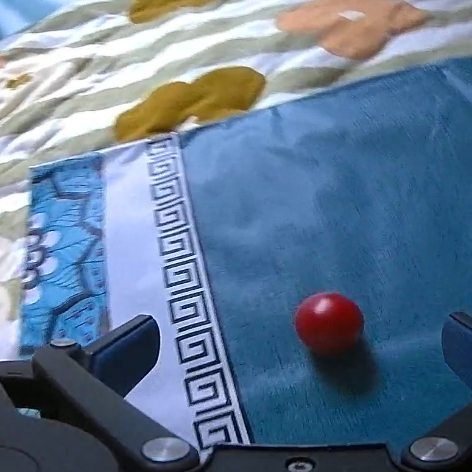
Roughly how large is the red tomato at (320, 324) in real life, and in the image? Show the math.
Actual size ~ 3.4 cm
Endpoints: (294, 324), (363, 324)
Size in pixels = 363 - 294 = 69 px
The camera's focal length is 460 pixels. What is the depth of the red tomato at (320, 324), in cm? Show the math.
Depth = focal length * actual size / size in pixels = 460 * 3.4 / 69 = 22.7 cm
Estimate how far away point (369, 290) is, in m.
0.250
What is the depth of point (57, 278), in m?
0.270
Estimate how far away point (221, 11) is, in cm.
91.1
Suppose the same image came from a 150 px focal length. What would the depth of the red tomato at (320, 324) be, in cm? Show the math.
Depth = focal length * actual size / size in pixels = 150 * 3.4 / 69 = 7.4 cm
